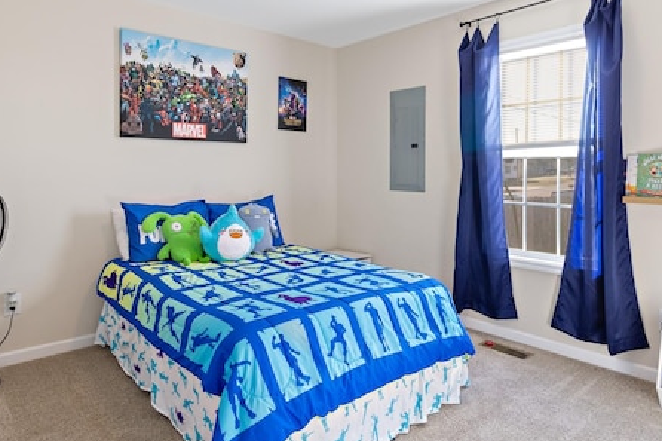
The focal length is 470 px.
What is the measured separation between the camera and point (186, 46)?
141 inches

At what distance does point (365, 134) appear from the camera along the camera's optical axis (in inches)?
173

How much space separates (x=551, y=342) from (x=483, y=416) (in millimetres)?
1123

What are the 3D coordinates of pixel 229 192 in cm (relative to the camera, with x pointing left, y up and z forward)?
(86, 25, 399)

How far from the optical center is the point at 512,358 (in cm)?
315

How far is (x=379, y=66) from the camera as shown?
13.8ft

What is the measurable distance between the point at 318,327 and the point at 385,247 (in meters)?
2.34

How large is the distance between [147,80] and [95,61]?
1.16 feet

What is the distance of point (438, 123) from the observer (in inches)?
149

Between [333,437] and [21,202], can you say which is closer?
[333,437]

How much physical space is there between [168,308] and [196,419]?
0.54 metres

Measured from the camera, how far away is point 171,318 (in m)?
2.27

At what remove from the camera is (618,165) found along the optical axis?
2.72 m

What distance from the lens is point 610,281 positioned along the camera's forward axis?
2788mm

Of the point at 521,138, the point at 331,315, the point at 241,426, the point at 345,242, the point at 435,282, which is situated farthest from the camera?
the point at 345,242

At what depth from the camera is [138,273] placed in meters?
2.86

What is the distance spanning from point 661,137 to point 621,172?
28 centimetres

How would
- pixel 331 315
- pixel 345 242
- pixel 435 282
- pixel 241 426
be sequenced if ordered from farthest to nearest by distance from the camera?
pixel 345 242
pixel 435 282
pixel 331 315
pixel 241 426

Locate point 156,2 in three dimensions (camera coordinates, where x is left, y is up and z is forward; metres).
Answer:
(1.29, 1.62, 3.42)

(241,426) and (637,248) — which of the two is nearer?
(241,426)

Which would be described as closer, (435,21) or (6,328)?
(6,328)

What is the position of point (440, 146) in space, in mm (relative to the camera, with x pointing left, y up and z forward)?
(-883, 606, 3777)

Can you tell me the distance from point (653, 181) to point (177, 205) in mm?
3056
